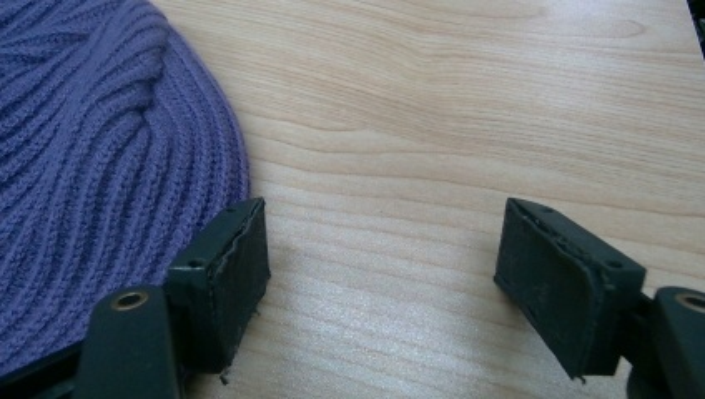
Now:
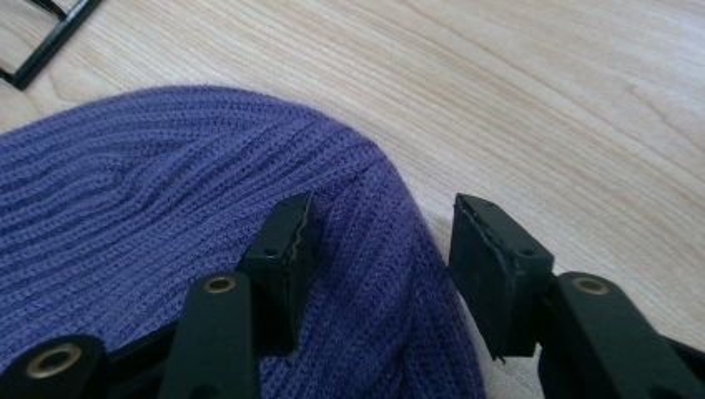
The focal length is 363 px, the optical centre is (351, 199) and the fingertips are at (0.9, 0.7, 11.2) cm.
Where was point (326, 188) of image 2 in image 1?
[97, 7]
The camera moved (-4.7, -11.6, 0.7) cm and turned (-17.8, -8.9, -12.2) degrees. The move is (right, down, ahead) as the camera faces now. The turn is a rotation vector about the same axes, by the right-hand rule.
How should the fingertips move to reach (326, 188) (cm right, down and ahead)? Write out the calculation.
In image 1: (97, 7)
Lens distortion: small
With the camera's turn undone = (97, 7) rotated by (17.8, 8.9, 12.2) degrees = (183, -200)
Shift in y = -200 - 188 = -388 px
Pixels from centre = -200 - 199 = -399 px
Depth = (focal length × move down - pixels from centre × move ahead) / shift = (363 × (-11.6) - (-399) × 0.7) / (-388) = (-4210.8 - (-279.3)) / (-388) = -3931.5 / (-388) = 10.1 cm
Right of the camera = (x - centre x) × depth / focal length = (326 - 351) × 10.1 / 363 = -0.7 cm
Down from the camera = (y - centre y) × depth / focal length = (188 - 199) × 10.1 / 363 = -0.3 cm
From the fingertips = (right, down, depth) - fingertips = (-0.7, -0.3, 10.1) - (0.9, 0.7, 11.2) = (-1.6, -1.0, -1.1) cm
Between the fingers? maybe
